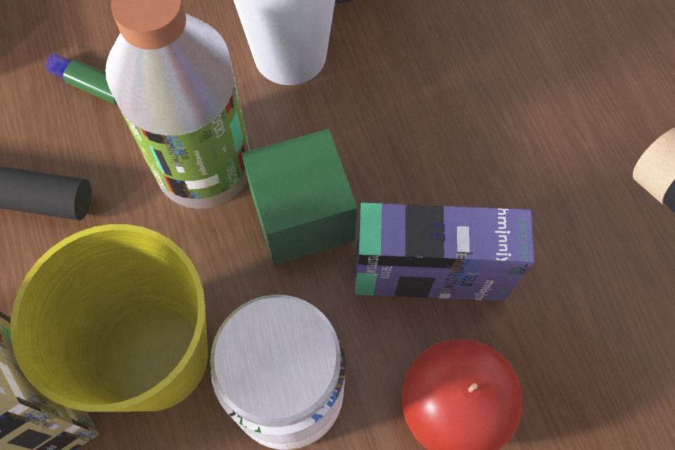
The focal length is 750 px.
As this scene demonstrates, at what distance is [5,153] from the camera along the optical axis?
469mm

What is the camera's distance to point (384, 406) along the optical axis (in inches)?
16.25

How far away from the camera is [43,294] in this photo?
0.353 metres

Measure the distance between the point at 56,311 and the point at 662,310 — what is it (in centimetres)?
33.4

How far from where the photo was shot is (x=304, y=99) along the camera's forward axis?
1.591ft

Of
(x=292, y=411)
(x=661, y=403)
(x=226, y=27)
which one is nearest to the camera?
(x=292, y=411)

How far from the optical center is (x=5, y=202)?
0.436 m

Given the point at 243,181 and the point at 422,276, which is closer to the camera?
the point at 422,276

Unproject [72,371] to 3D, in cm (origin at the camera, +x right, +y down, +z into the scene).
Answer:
(-13.2, 7.3, 37.1)

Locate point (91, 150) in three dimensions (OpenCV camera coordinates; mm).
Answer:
(-155, -47, 470)

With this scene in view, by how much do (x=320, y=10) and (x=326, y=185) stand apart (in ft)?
0.328

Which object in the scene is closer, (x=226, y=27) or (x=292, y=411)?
(x=292, y=411)

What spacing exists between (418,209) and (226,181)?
12.1 cm

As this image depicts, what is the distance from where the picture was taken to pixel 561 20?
1.671 ft

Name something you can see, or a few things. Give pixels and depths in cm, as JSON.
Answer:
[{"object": "plug", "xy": [81, 76], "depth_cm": 47.5}, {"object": "bottle", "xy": [179, 100], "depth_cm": 35.0}]

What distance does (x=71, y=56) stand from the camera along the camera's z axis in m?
0.496

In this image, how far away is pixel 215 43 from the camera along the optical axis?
36.0 centimetres

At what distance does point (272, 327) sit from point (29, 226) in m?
0.205
